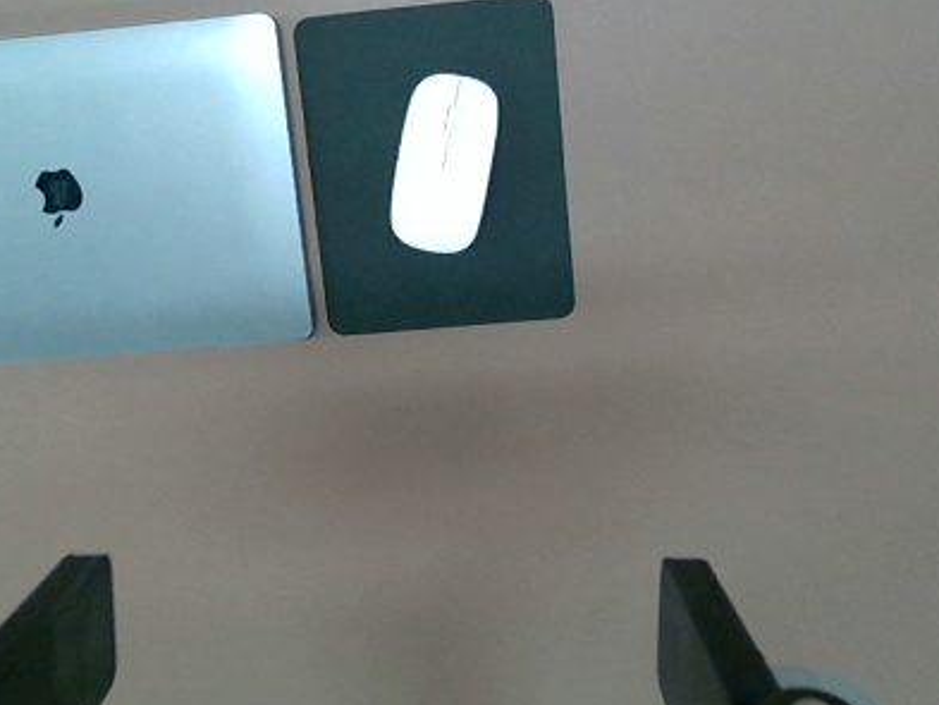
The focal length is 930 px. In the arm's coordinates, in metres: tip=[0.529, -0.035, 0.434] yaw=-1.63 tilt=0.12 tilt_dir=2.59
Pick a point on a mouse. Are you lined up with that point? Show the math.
Mouse: pixel (443, 173)
Spot straight below the gripper: (470, 195)
Gap right in the picture ≈ -0.017 m
Gap up in the picture ≈ 0.014 m
Picture right, in the arm's axes = (cos(yaw), sin(yaw)) = (cos(-1.63), sin(-1.63)) = (-0.059, -0.998)
Picture up, in the arm's axes = (-sin(yaw), cos(yaw)) = (0.998, -0.059)
Move = gap right * picture right + gap up * picture up = -0.017 * (-0.059, -0.998) + 0.014 * (0.998, -0.059) = (0.015, 0.016) m
Goal = tip + move = (0.529, -0.035) + (0.015, 0.016) = (0.544, -0.019) m
Distance to move = sqrt(0.015^2 + 0.016^2) = 0.022 m
Lined up (within 0.02 m)? 0.022 >= 0.02, so no
